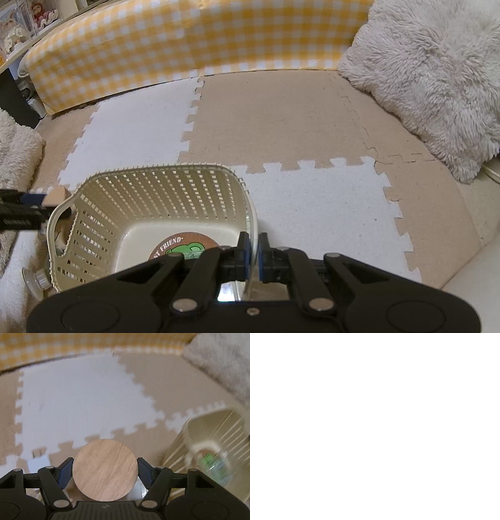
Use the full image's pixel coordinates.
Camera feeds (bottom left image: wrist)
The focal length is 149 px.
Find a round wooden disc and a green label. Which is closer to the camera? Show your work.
Round wooden disc: pixel (105, 470), depth ≈ 13.0 cm
Green label: pixel (213, 466), depth ≈ 22.0 cm
Comparison: 13.0 < 22.0
Answer: round wooden disc
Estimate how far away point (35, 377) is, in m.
0.338
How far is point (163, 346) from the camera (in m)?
0.491
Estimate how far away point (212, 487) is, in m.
0.066
